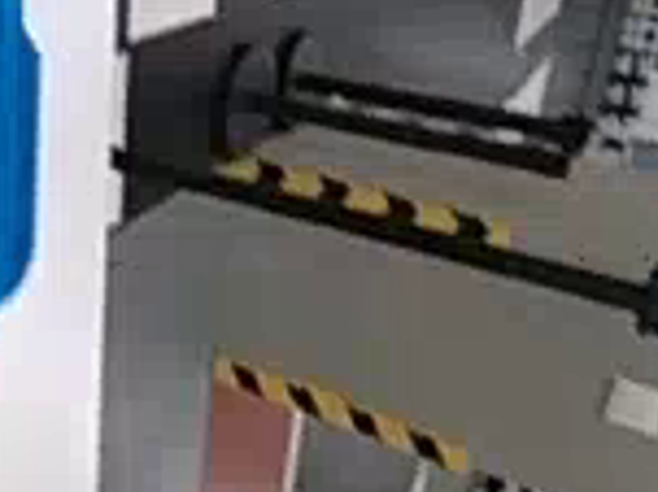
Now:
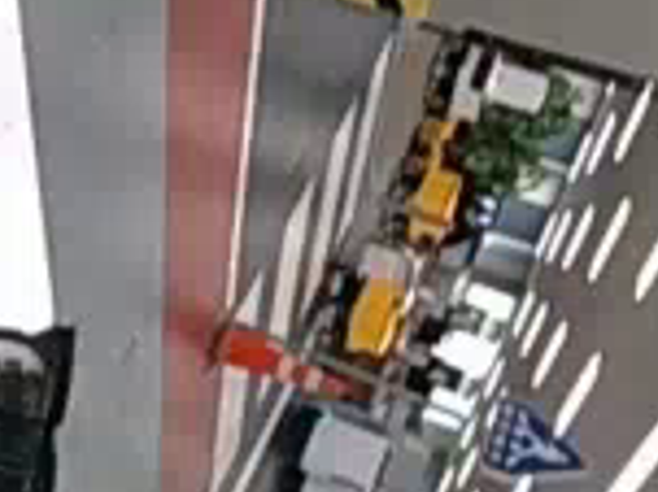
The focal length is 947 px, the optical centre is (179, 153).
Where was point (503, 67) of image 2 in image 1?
out of view
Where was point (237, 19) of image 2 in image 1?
[272, 444]
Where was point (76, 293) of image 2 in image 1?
out of view
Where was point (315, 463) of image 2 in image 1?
out of view
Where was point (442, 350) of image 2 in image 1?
out of view
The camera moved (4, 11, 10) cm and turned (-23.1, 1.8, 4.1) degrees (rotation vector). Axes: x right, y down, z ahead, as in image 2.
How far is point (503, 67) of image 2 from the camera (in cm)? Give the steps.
In image 1: out of view, so can't triangulate
Depth by eye ~ 1033.4 cm
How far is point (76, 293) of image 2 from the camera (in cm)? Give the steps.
In image 1: out of view, so can't triangulate
Depth by eye ~ 317.4 cm
